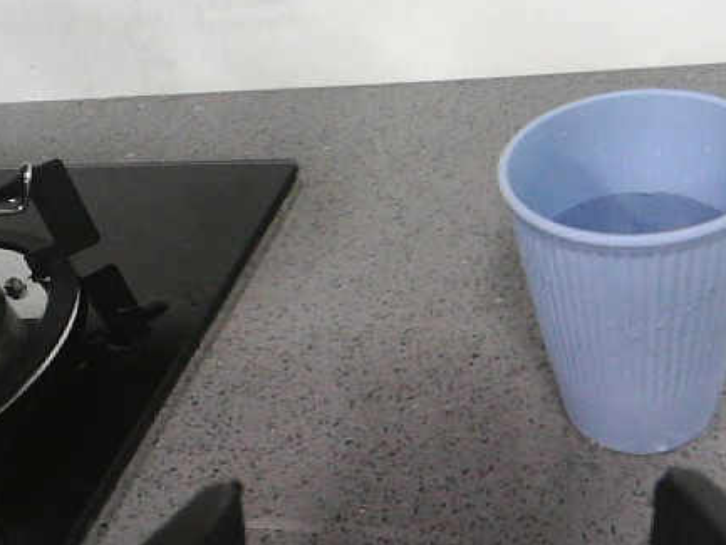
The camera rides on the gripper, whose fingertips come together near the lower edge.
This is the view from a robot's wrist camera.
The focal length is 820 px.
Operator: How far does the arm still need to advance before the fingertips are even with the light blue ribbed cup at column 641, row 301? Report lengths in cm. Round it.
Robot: 12 cm
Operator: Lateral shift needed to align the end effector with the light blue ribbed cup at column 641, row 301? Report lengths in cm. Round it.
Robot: 5 cm to the right
